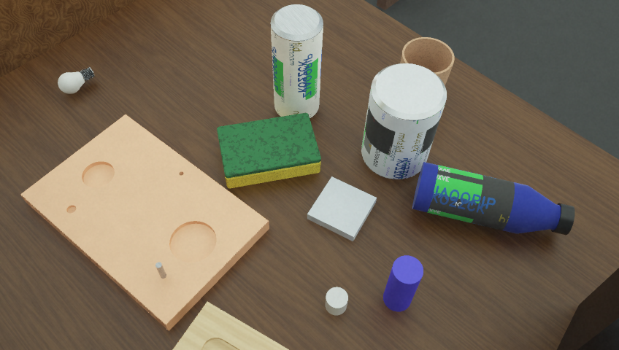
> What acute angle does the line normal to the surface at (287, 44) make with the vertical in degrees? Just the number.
90
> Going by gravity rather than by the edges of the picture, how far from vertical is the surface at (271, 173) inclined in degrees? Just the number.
1
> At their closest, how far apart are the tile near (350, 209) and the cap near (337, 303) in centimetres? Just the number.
6
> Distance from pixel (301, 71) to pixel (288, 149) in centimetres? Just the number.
8
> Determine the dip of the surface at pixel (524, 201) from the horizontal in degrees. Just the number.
15
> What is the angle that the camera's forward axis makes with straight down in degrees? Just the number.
34
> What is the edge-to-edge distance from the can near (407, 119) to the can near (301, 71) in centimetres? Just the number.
7
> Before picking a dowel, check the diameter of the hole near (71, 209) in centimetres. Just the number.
1
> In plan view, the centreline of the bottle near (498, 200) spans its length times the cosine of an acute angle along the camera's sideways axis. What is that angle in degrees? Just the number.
15
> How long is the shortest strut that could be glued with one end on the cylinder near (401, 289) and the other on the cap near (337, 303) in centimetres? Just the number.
4
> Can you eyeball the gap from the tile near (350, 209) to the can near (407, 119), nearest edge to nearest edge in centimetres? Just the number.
3
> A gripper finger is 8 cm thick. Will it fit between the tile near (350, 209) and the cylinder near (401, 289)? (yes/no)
No
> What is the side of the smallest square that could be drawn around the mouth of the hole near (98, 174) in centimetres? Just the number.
3
